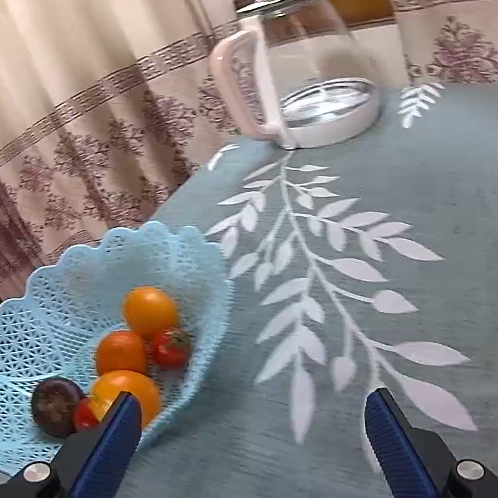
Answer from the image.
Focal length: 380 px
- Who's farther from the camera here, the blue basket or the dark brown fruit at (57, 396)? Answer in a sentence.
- My answer is the blue basket.
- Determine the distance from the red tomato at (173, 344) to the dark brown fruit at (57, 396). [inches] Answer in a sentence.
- The distance is about 3.5 in.
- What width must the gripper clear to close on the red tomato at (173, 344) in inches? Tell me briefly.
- 1.0 in
